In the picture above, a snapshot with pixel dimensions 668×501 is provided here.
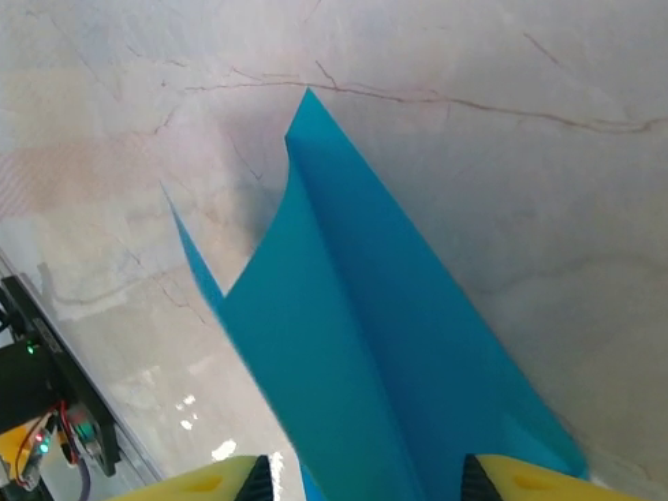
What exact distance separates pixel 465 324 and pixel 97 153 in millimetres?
184

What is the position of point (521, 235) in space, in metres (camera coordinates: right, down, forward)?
(0.031, -0.002, 0.088)

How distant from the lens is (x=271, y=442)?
186mm

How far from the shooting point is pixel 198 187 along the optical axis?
169 mm

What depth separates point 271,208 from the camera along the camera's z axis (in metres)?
0.141

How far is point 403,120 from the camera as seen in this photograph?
0.100 m

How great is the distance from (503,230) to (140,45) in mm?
131

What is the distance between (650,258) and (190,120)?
12.8cm

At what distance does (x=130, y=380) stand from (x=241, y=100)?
216 millimetres

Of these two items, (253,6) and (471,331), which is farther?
(253,6)

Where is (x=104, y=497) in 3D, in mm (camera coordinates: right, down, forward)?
(-204, 220, 471)

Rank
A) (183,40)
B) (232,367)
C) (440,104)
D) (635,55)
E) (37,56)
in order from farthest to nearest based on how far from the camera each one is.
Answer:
1. (37,56)
2. (232,367)
3. (183,40)
4. (440,104)
5. (635,55)

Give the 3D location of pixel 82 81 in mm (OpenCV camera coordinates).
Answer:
(-97, -65, 214)

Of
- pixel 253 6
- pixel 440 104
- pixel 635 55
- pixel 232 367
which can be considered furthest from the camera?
pixel 232 367

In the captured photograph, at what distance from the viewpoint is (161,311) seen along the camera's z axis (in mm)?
227

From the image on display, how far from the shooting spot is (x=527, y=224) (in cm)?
8.6

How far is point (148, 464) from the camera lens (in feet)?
1.098

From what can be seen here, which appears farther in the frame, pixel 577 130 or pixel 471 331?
pixel 471 331

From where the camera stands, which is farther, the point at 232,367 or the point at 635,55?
the point at 232,367

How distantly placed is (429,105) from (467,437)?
0.206 feet

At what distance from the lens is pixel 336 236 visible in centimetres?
11.4

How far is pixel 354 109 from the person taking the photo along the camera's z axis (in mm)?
109

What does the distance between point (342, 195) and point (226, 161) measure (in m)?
0.051
